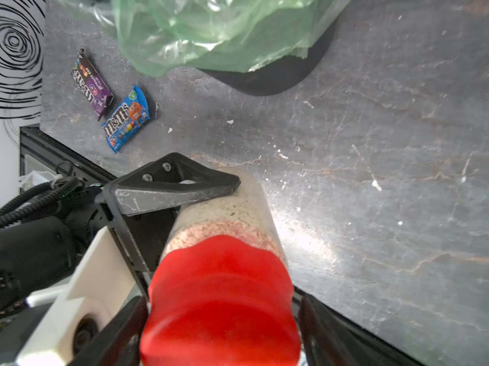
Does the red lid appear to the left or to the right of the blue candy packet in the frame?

Right.

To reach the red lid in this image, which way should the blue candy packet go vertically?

Down.

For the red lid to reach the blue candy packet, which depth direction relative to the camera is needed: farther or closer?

Farther.

